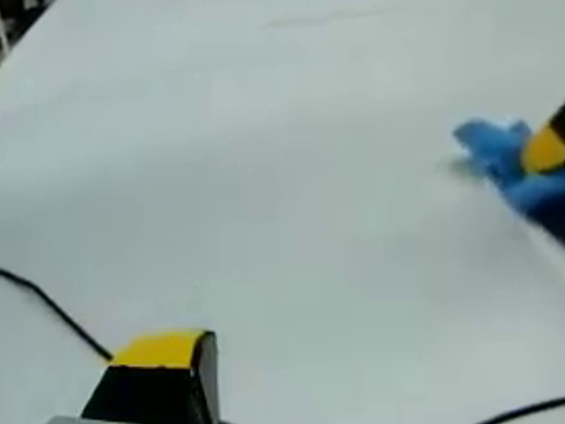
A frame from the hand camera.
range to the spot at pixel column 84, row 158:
37.5 centimeters
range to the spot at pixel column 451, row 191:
29.1 centimeters
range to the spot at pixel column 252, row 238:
28.5 centimeters
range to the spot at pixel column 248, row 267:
26.9 centimeters
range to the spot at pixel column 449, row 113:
36.4 centimeters
